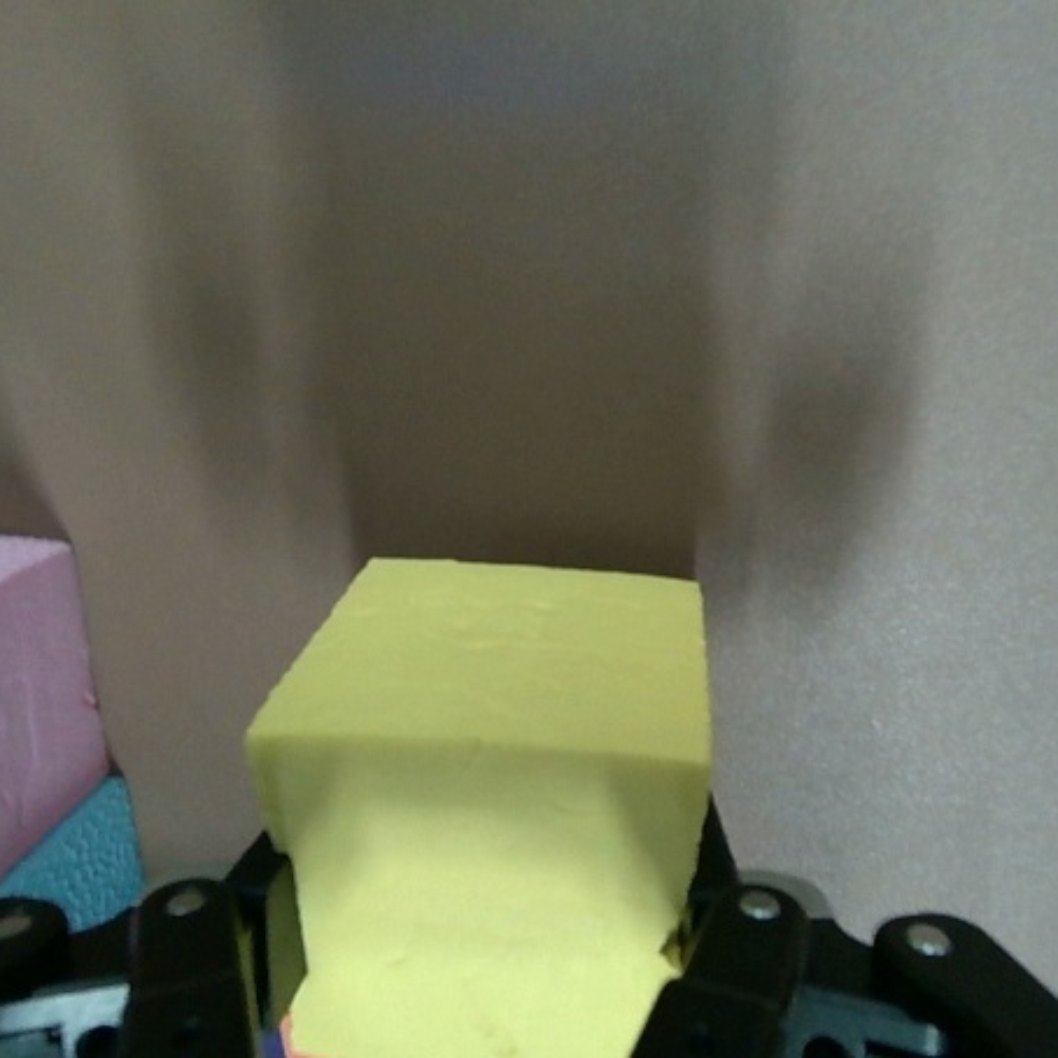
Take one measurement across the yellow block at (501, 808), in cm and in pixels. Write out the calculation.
Physical size ≈ 6.0 cm
Opposite edges: (264, 808), (704, 808)
Size in pixels = 704 − 264 = 440 px
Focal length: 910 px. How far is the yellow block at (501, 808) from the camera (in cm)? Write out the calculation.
Distance = focal length × physical size ÷ size in pixels = 910 × 6.0 ÷ 440 = 12.4 cm
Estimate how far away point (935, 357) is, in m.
0.155
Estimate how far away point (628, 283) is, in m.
0.162
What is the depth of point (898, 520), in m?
0.164
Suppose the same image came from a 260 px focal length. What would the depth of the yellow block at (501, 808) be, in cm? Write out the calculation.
Distance = focal length × physical size ÷ size in pixels = 260 × 6.0 ÷ 440 = 3.5 cm
